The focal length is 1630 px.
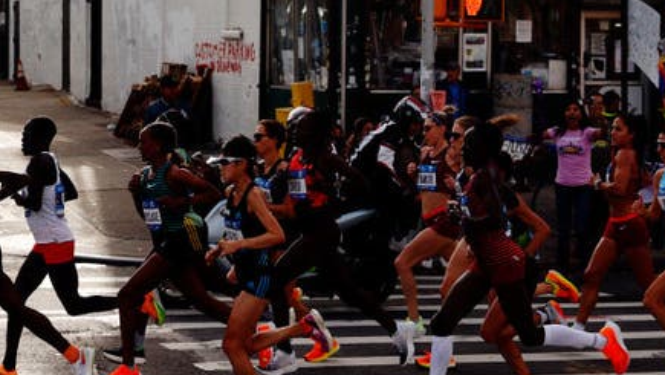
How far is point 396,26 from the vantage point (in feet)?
83.0

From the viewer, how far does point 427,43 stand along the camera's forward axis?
57.7ft

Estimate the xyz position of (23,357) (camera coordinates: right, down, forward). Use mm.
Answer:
(-2348, 1289, 12435)

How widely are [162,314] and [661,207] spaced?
3826 millimetres

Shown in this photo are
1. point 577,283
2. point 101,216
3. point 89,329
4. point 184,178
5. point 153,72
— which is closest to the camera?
point 184,178

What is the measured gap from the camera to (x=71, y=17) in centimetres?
4171

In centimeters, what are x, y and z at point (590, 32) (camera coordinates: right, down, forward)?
(415, -248, 2608)

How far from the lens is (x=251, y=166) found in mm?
10925

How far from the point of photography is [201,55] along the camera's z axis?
3155 centimetres

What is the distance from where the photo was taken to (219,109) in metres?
30.6

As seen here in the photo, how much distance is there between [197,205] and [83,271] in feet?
23.0

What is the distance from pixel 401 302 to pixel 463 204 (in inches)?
225

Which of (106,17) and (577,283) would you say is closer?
(577,283)

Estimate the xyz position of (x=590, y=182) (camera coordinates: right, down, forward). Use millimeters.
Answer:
(2873, -51, 18111)

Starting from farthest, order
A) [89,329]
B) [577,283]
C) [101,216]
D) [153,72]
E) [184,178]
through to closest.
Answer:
1. [153,72]
2. [101,216]
3. [577,283]
4. [89,329]
5. [184,178]

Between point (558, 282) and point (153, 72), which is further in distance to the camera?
point (153, 72)

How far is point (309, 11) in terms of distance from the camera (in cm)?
2664

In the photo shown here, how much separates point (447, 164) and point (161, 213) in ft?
13.2

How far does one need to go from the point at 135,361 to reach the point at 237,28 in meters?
18.2

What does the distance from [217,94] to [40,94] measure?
13.9 m

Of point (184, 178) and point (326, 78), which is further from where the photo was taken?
point (326, 78)

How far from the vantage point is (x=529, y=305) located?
34.0 ft

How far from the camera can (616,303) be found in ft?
53.4
